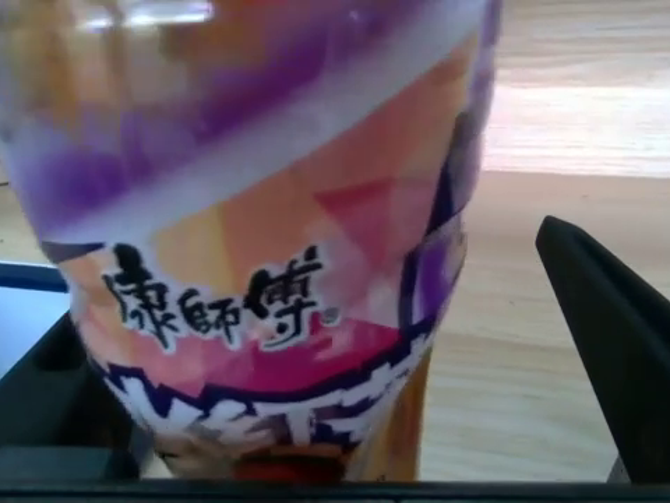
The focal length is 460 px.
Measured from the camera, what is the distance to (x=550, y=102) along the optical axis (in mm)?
338

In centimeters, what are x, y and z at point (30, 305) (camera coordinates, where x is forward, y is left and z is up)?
(16.8, 11.5, -2.0)

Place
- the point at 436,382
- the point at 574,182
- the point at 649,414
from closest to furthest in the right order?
the point at 649,414
the point at 436,382
the point at 574,182

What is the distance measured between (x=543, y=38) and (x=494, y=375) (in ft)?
0.79

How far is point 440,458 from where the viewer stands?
0.582 feet

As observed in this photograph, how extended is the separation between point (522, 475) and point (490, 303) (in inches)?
3.82

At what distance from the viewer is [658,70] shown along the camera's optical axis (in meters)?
0.31

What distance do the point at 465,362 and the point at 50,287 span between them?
18.2cm

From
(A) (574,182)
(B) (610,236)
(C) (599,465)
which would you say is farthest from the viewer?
(A) (574,182)

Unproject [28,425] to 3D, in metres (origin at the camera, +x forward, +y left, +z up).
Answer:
(0.064, 0.044, -0.025)

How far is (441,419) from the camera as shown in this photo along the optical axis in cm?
19.1

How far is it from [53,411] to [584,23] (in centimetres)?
36.4

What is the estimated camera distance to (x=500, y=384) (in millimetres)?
204

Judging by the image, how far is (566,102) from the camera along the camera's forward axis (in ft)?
1.10

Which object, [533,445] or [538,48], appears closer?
[533,445]

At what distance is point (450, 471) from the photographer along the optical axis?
173mm

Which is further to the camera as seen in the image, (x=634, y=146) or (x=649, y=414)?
(x=634, y=146)

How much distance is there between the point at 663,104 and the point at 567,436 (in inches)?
10.56

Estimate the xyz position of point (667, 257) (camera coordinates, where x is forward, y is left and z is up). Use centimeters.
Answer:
(27.4, -20.1, -0.4)

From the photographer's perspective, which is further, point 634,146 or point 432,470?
point 634,146

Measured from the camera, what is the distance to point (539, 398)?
197mm

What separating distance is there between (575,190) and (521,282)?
129 millimetres

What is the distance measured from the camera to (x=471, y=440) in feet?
0.60
